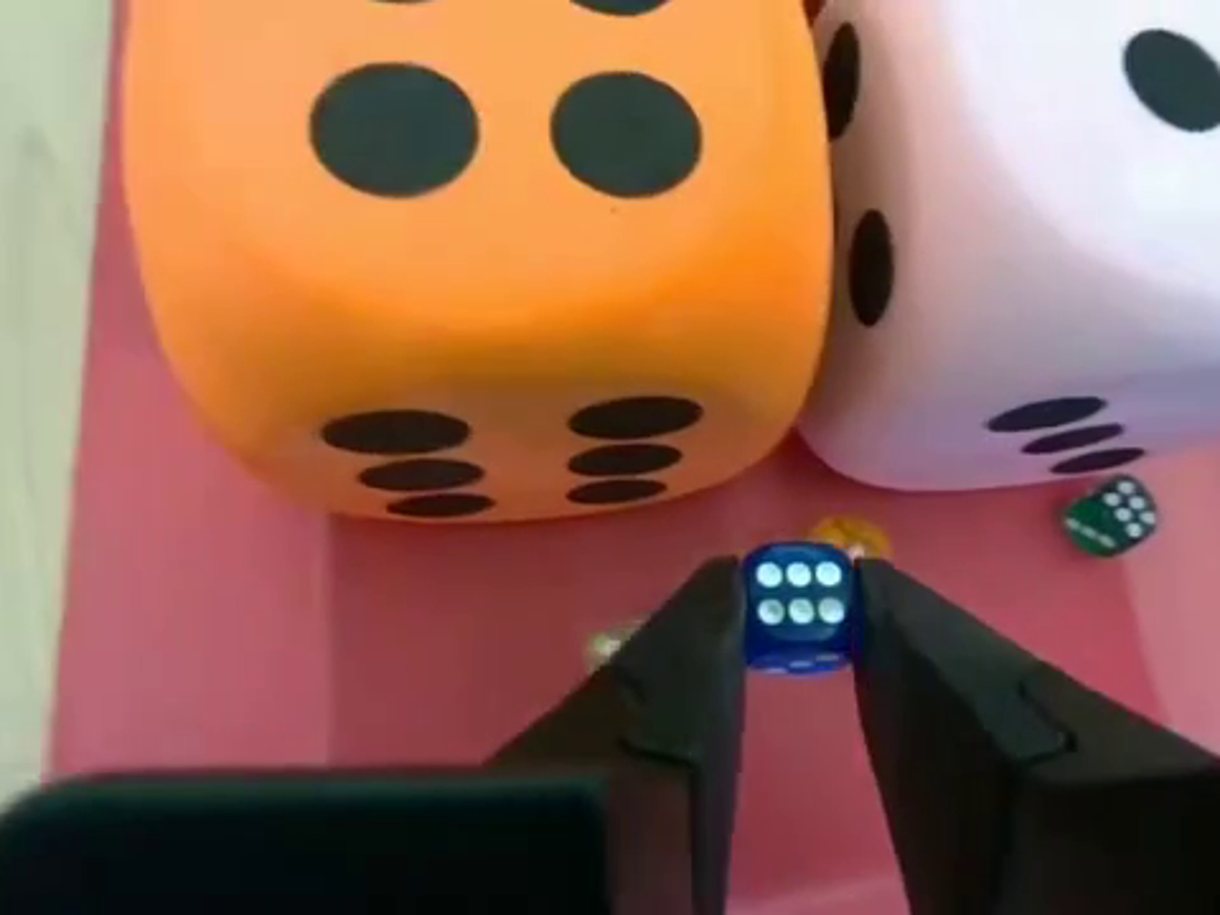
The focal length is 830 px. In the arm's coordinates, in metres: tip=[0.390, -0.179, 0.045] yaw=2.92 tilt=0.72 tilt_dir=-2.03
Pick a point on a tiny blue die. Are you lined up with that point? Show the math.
Tiny blue die: pixel (799, 590)
Going straight down, the gripper lands at: (809, 595)
Offset right in the image ≈ -0.005 m
Offset up in the image ≈ -0.002 m
Image right, in the arm's axes = (cos(yaw), sin(yaw)) = (cos(2.92), sin(2.92)) = (-0.976, 0.220)
Image up, in the arm's axes = (-sin(yaw), cos(yaw)) = (-0.220, -0.976)
Move = offset right × image right + offset up × image up = -0.005 × (-0.976, 0.220) + (-0.002) × (-0.220, -0.976) = (0.005, 0.001) m
Goal = tip + move = (0.390, -0.179) + (0.005, 0.001) = (0.395, -0.178) m
Distance to move = √(0.005² + 0.001²) = 0.005 m
Lined up (within 0.02 m)? 0.005 < 0.02, so yes
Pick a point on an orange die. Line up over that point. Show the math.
Orange die: pixel (491, 242)
Going straight down, the gripper lands at: (809, 595)
Offset right in the image ≈ -0.042 m
Offset up in the image ≈ 0.032 m
Image right, in the arm's axes = (cos(yaw), sin(yaw)) = (cos(2.92), sin(2.92)) = (-0.976, 0.220)
Image up, in the arm's axes = (-sin(yaw), cos(yaw)) = (-0.220, -0.976)
Move = offset right × image right + offset up × image up = -0.042 × (-0.976, 0.220) + 0.032 × (-0.220, -0.976) = (0.034, -0.040) m
Goal = tip + move = (0.390, -0.179) + (0.034, -0.040) = (0.424, -0.219) m
Distance to move = √(0.034² + (-0.040)²) = 0.052 m
Lined up before the move (within 0.02 m)? 0.052 ≥ 0.02, so no
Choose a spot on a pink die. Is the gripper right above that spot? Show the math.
Pink die: pixel (1089, 230)
Going straight down, the gripper lands at: (809, 595)
Offset right in the image ≈ 0.033 m
Offset up in the image ≈ 0.045 m
Image right, in the arm's axes = (cos(yaw), sin(yaw)) = (cos(2.92), sin(2.92)) = (-0.976, 0.220)
Image up, in the arm's axes = (-sin(yaw), cos(yaw)) = (-0.220, -0.976)
Move = offset right × image right + offset up × image up = 0.033 × (-0.976, 0.220) + 0.045 × (-0.220, -0.976) = (-0.042, -0.037) m
Goal = tip + move = (0.390, -0.179) + (-0.042, -0.037) = (0.348, -0.216) m
Distance to move = √((-0.042)² + (-0.037)²) = 0.056 m
Lined up (within 0.02 m)? 0.056 ≥ 0.02, so no
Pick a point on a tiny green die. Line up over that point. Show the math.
Tiny green die: pixel (1109, 517)
Going straight down, the gripper lands at: (809, 595)
Offset right in the image ≈ 0.081 m
Offset up in the image ≈ 0.026 m
Image right, in the arm's axes = (cos(yaw), sin(yaw)) = (cos(2.92), sin(2.92)) = (-0.976, 0.220)
Image up, in the arm's axes = (-sin(yaw), cos(yaw)) = (-0.220, -0.976)
Move = offset right × image right + offset up × image up = 0.081 × (-0.976, 0.220) + 0.026 × (-0.220, -0.976) = (-0.085, -0.008) m
Goal = tip + move = (0.390, -0.179) + (-0.085, -0.008) = (0.305, -0.187) m
Distance to move = √((-0.085)² + (-0.008)²) = 0.085 m
Lined up before the move (within 0.02 m)? 0.085 ≥ 0.02, so no
